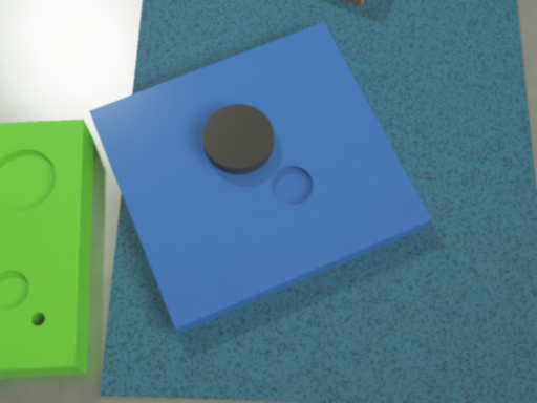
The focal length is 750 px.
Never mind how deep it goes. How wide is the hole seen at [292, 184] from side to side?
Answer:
About 0.026 m
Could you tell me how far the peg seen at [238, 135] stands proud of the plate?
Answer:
About 0.010 m
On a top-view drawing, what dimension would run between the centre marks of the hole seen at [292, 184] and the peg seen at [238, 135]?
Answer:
About 0.045 m
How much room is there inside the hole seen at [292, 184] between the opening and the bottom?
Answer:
About 0.004 m
